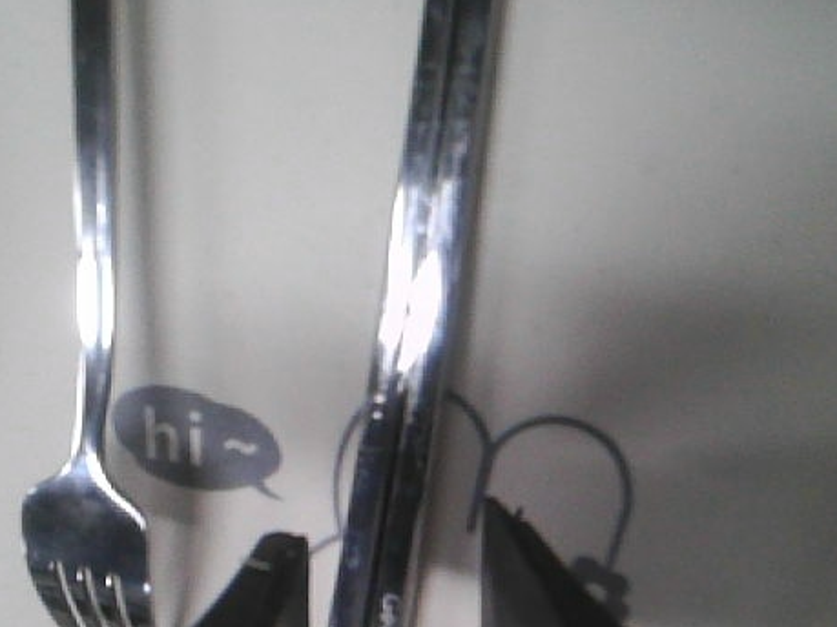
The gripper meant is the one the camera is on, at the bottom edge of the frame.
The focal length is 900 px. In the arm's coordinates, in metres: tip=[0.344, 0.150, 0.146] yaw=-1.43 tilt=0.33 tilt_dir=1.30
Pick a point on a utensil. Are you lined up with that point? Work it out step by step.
Utensil: pixel (434, 199)
Spot straight below the gripper: (461, 504)
Offset right in the image ~ -0.004 m
Offset up in the image ~ 0.050 m
Image right, in the arm's axes = (cos(yaw), sin(yaw)) = (cos(-1.43), sin(-1.43)) = (0.140, -0.990)
Image up, in the arm's axes = (-sin(yaw), cos(yaw)) = (0.990, 0.140)
Move = offset right * image right + offset up * image up = -0.004 * (0.140, -0.990) + 0.050 * (0.990, 0.140) = (0.049, 0.011) m
New position = tip + move = (0.344, 0.150) + (0.049, 0.011) = (0.393, 0.161) m
Distance to move = sqrt(0.049**2 + 0.011**2) = 0.050 m
Lined up (within 0.02 m)? 0.050 >= 0.02, so no
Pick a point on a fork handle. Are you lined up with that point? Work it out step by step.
Fork handle: pixel (99, 126)
Spot straight below the gripper: (461, 504)
Offset right in the image ~ -0.057 m
Offset up in the image ~ 0.062 m
Image right, in the arm's axes = (cos(yaw), sin(yaw)) = (cos(-1.43), sin(-1.43)) = (0.140, -0.990)
Image up, in the arm's axes = (-sin(yaw), cos(yaw)) = (0.990, 0.140)
Move = offset right * image right + offset up * image up = -0.057 * (0.140, -0.990) + 0.062 * (0.990, 0.140) = (0.053, 0.065) m
New position = tip + move = (0.344, 0.150) + (0.053, 0.065) = (0.397, 0.215) m
Distance to move = sqrt(0.053**2 + 0.065**2) = 0.084 m
Lined up (within 0.02 m)? 0.084 >= 0.02, so no
